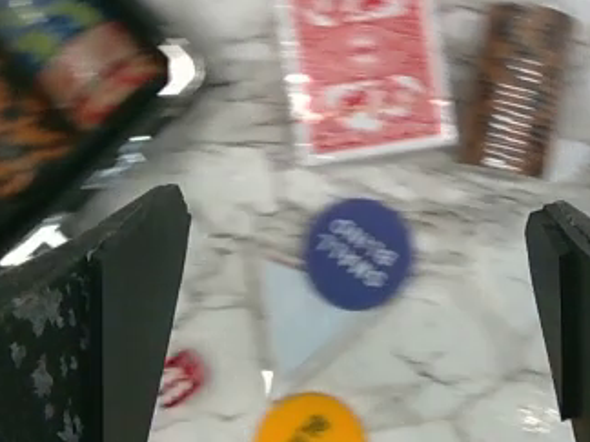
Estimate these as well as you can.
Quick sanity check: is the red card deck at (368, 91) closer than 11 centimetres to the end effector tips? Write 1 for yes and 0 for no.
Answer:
0
